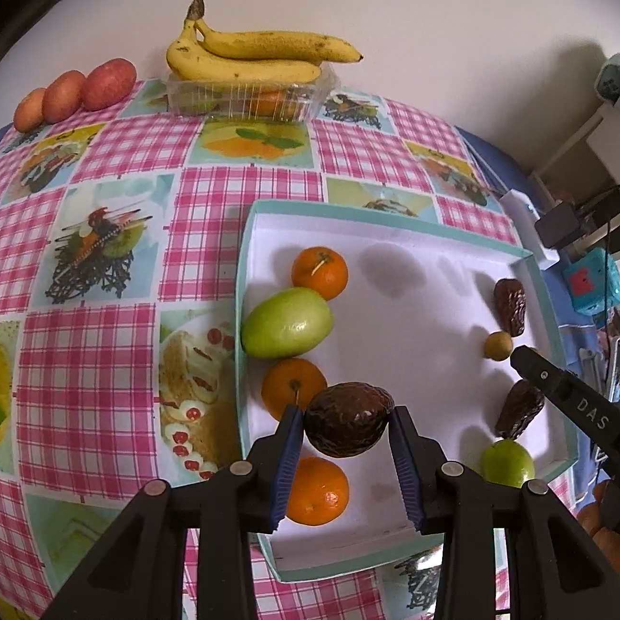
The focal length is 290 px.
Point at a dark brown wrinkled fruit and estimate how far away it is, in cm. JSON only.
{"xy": [347, 420], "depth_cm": 10.8}
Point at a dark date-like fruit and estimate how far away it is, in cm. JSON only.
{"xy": [519, 412], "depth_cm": 20.0}
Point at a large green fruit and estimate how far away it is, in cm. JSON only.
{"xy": [285, 323], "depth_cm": 15.0}
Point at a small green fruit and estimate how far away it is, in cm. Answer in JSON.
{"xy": [506, 462], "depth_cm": 17.4}
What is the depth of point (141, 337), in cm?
15.5
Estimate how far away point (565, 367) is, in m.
0.24
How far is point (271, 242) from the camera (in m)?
0.20
